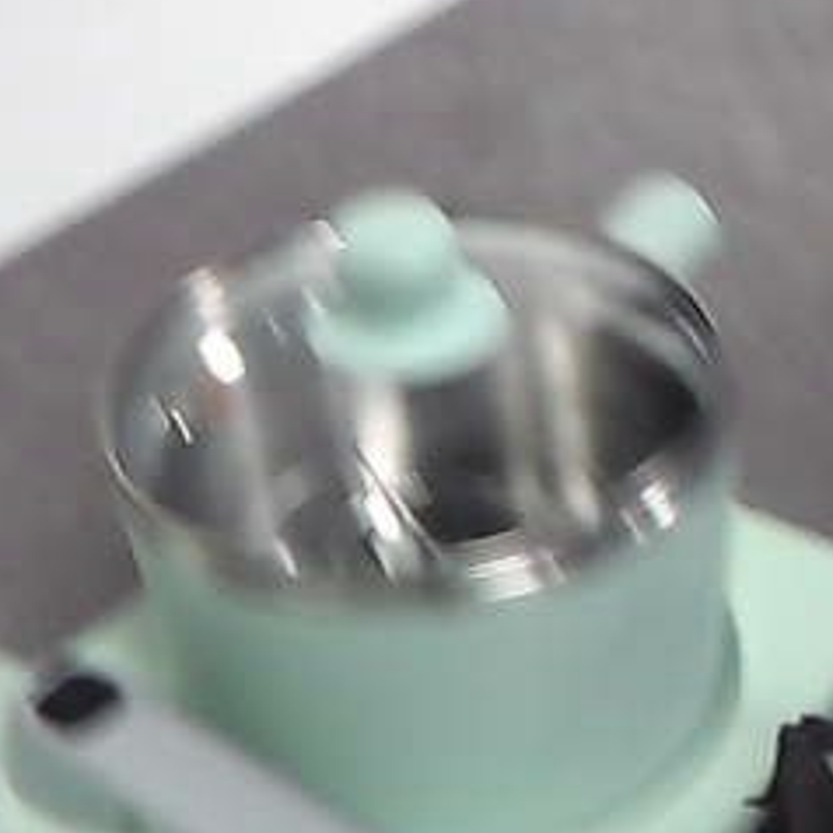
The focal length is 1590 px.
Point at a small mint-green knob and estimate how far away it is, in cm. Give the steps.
Location: (414, 313)
Opposite edges: (409, 190), (409, 379)
Span in the image = 379 - 190 = 189 px
True span ~ 4.8 cm
Distance = focal length * true span / span in the image = 1590 * 4.8 / 189 = 40.4 cm
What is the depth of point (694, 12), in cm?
94.2
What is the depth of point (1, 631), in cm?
56.2
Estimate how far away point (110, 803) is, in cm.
33.8
